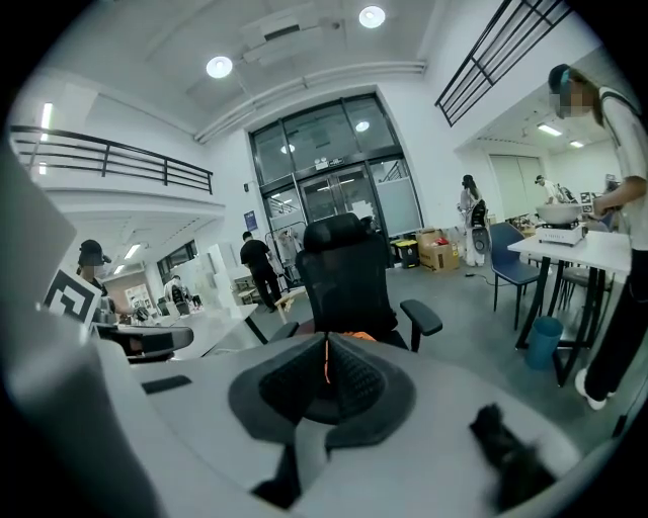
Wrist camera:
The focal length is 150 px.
**Is the spot at pixel (330,229) nearer than 2 meters to the camera or not? Return a boolean.**
true

**For this image, determine the depth of the spot at pixel (358,118).**
2.97 meters

**Pick the farther one: the spot at pixel (245,278) or the spot at pixel (440,249).**
the spot at pixel (245,278)

